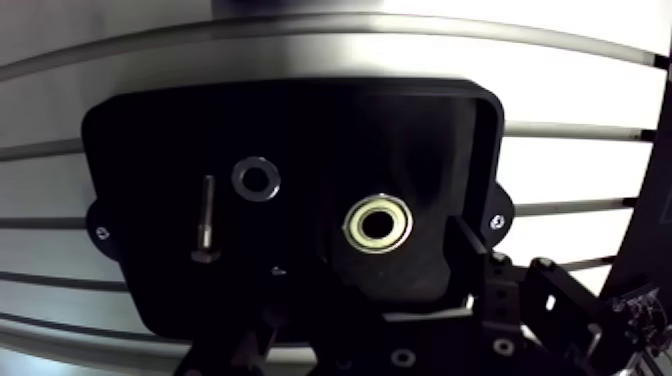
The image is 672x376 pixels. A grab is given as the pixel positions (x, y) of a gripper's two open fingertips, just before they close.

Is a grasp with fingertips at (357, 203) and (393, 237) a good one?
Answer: No

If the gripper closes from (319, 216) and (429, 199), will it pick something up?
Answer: Yes

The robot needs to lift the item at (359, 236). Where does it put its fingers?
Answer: [[324, 236], [428, 203]]

